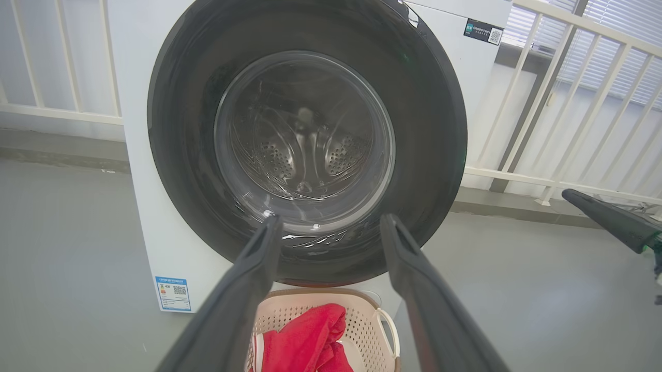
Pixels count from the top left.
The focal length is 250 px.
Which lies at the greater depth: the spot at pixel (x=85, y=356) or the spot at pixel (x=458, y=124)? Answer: the spot at pixel (x=85, y=356)
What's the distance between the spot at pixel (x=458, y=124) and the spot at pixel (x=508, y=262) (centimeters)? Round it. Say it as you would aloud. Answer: one hundred five centimetres
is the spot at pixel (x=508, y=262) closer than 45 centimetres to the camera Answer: nope
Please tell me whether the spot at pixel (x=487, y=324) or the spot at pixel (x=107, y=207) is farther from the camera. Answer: the spot at pixel (x=107, y=207)
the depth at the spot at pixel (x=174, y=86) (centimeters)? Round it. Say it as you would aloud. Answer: thirty-seven centimetres
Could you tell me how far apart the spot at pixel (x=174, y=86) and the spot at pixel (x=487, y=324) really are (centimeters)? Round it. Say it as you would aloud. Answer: one hundred centimetres
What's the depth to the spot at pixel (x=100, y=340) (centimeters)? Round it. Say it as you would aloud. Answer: fifty-five centimetres
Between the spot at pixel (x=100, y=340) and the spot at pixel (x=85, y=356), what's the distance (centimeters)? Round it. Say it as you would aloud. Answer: four centimetres
